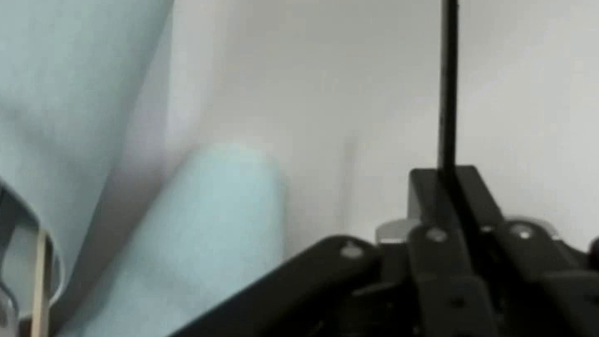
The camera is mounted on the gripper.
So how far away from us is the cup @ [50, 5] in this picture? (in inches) The depth is 6.4 in.
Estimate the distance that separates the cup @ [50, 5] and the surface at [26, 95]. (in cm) roughly 3.5 cm
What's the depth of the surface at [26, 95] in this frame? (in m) 0.140 m from the camera.
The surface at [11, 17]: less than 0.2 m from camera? yes
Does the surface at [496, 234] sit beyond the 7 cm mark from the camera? yes
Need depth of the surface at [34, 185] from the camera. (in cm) Its depth is about 13.5 cm.
